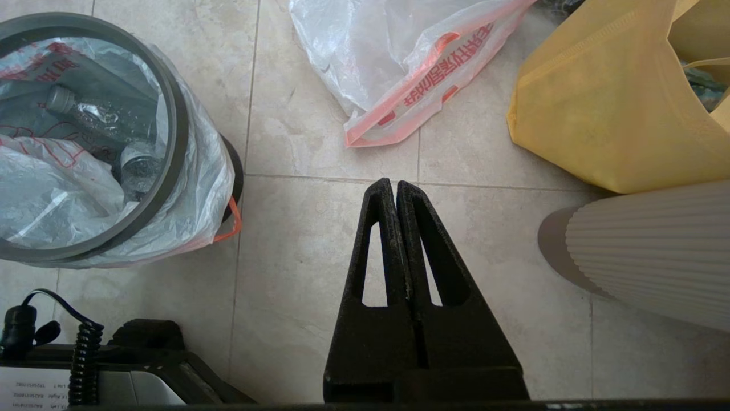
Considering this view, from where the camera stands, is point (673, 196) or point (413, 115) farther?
point (413, 115)

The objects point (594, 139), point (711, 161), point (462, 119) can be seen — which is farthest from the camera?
point (462, 119)

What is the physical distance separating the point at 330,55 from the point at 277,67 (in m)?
0.15

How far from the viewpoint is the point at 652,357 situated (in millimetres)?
622

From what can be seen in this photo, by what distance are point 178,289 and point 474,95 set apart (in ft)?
2.10

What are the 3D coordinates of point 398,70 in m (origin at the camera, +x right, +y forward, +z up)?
(0.047, 0.540, 0.201)

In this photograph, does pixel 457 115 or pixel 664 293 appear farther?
pixel 457 115

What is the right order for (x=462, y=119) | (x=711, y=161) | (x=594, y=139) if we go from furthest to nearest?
(x=462, y=119), (x=594, y=139), (x=711, y=161)

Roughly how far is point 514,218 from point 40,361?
0.69 m

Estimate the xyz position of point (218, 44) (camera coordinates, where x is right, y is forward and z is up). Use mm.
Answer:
(-283, 694, 308)

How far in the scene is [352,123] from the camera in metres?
0.59

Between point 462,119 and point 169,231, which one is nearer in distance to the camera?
point 169,231

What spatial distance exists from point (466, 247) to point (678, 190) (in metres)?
0.32

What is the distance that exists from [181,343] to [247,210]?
0.803ft

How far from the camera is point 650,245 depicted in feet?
1.34

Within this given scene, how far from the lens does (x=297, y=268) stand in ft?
2.13

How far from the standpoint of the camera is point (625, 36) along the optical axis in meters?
0.41

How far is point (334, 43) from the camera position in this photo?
590mm

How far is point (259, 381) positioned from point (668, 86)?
682 millimetres

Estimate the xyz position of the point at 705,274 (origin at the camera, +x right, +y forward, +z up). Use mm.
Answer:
(323, 347, -64)

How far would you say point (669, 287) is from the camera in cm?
39.0

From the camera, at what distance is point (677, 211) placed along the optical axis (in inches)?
14.92

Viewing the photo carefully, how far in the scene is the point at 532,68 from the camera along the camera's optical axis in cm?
58.4
